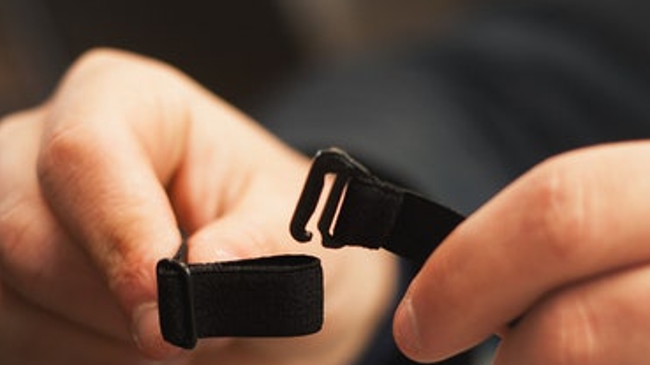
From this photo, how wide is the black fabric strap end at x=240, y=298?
About 0.014 metres.
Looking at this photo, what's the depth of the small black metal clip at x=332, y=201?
About 0.399 metres.
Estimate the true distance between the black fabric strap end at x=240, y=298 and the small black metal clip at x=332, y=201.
About 0.025 metres.
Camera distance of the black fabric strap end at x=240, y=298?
About 0.397 metres.
